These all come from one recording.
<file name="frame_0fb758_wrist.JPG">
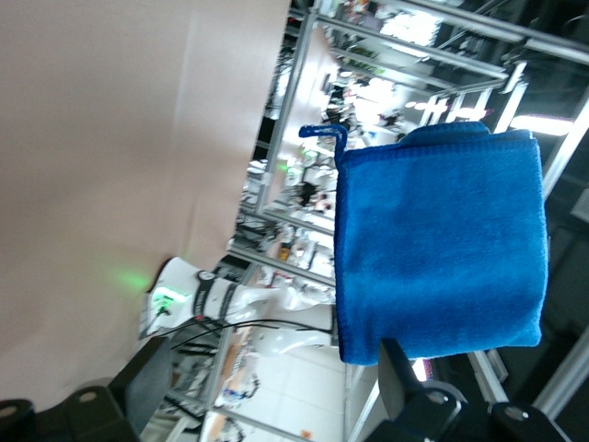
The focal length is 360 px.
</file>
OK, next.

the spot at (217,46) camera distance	88 centimetres
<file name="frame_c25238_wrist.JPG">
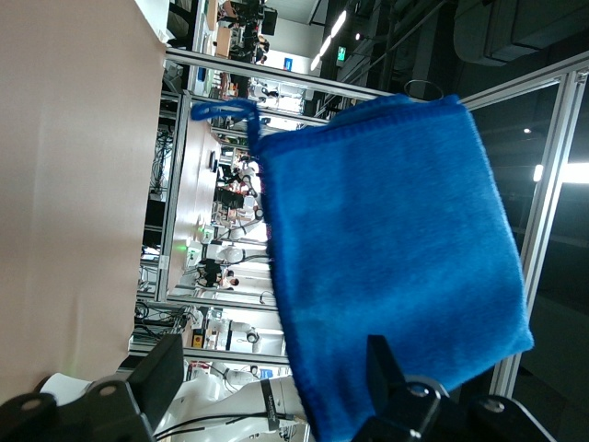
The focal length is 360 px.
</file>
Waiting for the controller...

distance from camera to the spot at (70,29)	69 centimetres
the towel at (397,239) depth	16 centimetres
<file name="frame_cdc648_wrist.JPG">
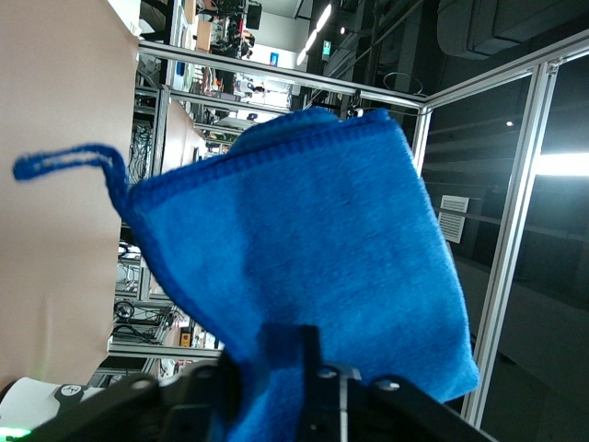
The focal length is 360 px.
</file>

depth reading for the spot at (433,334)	15 centimetres
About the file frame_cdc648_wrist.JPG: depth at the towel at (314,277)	14 centimetres
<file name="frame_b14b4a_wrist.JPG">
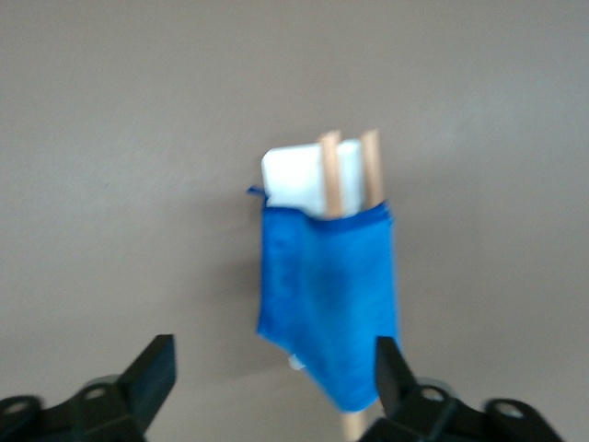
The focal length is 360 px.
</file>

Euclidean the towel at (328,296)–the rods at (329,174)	10 centimetres
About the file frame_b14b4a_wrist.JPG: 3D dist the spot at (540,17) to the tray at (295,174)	35 centimetres
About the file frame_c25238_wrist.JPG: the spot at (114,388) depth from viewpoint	11 centimetres
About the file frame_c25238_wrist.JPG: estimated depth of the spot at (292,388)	75 centimetres
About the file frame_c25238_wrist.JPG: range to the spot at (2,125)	54 centimetres
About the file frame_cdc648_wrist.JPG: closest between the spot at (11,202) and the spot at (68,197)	The spot at (11,202)
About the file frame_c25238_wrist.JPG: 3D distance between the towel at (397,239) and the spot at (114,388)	12 centimetres
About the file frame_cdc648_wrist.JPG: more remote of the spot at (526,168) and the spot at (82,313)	The spot at (82,313)
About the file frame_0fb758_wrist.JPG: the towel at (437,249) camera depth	17 centimetres
